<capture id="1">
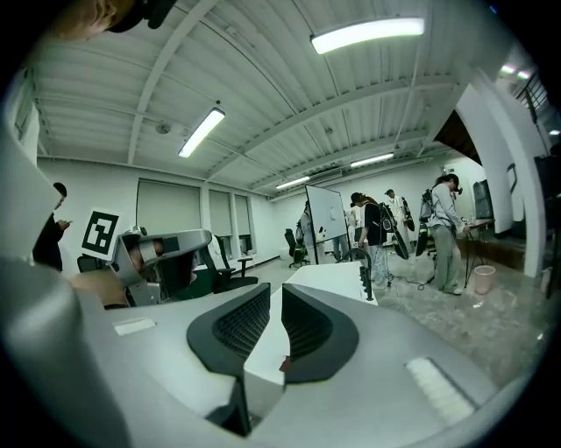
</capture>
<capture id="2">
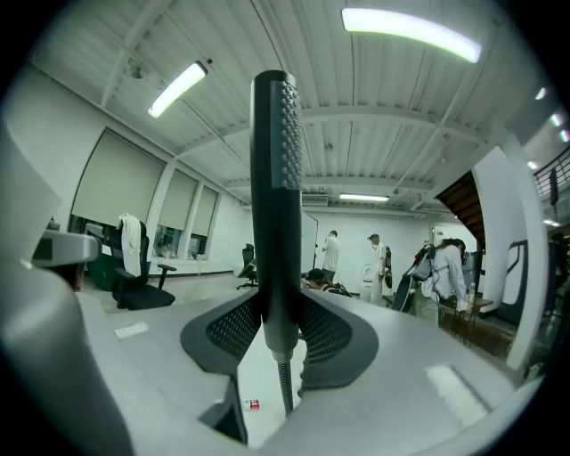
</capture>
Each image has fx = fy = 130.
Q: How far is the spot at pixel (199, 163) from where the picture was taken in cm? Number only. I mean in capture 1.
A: 270
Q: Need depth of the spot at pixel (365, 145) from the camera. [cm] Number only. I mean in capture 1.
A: 262
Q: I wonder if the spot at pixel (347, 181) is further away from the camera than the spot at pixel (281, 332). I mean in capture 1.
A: Yes.
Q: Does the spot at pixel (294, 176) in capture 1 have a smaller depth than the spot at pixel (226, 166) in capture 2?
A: No.
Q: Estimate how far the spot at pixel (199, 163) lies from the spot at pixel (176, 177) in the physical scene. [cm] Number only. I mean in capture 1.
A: 73
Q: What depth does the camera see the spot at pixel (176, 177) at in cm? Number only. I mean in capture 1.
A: 274
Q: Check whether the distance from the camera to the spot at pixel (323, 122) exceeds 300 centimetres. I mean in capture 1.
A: No.
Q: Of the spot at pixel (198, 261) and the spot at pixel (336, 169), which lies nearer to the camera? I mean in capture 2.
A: spot at pixel (336, 169)
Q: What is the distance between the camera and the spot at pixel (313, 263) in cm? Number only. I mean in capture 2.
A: 215
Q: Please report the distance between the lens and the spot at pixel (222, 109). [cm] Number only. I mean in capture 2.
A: 150
